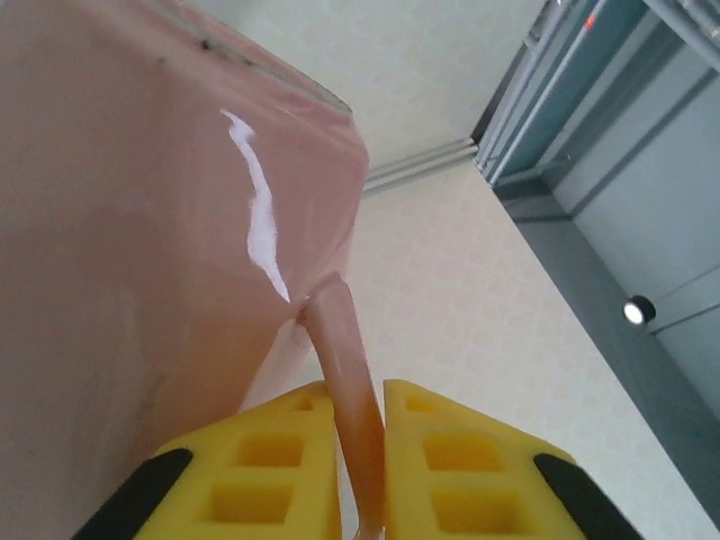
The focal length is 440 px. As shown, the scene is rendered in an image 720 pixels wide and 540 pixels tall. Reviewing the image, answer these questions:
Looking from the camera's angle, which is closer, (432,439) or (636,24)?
(432,439)

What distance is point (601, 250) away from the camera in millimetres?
2530

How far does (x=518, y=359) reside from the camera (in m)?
0.704

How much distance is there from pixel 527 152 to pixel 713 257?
1.029 m

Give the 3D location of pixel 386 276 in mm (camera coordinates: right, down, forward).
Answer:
(47, 13, 736)

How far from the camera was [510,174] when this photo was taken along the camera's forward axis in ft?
8.477

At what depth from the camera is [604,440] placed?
0.667m

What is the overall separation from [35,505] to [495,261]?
0.755 meters

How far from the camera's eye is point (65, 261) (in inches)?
2.65

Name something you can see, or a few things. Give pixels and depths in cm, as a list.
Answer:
- thin pink handle (347,371): 7.8 cm

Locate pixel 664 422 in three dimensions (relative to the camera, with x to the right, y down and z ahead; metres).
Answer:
(1.509, 0.761, 2.149)

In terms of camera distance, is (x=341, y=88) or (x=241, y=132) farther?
(x=341, y=88)

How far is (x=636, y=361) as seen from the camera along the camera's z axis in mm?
2271

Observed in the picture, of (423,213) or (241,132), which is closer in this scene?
(241,132)

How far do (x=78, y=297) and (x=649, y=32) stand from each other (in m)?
2.566

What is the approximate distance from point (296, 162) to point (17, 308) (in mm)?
50

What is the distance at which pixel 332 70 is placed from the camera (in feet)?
1.766

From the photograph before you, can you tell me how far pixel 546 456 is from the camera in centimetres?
6.4
